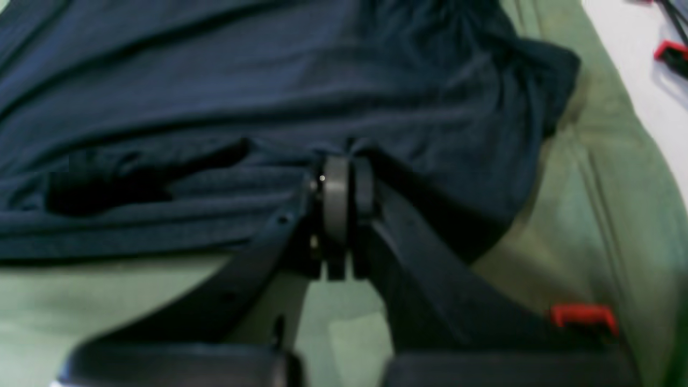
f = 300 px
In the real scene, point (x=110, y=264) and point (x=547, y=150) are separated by 0.27 metres, point to point.
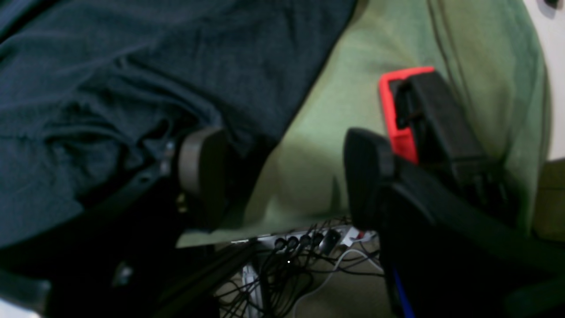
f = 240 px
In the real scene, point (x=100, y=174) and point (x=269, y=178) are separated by 0.10 metres, point to point.
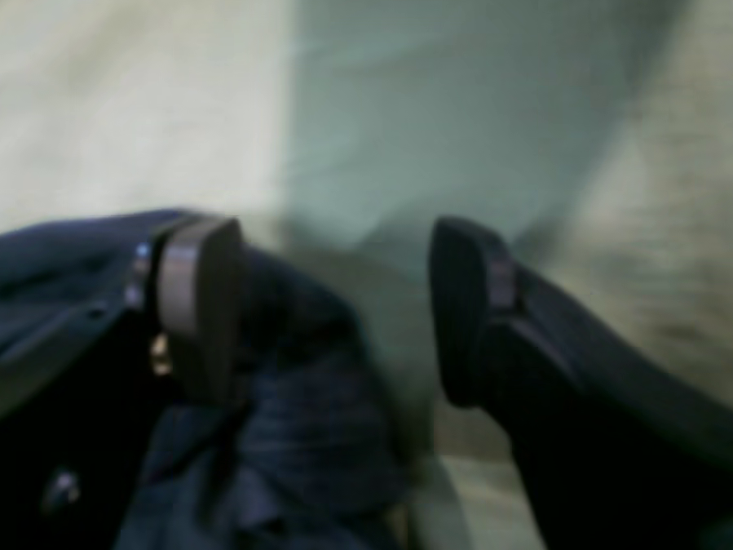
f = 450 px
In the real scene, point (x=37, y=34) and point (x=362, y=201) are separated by 0.18 metres, point to point.
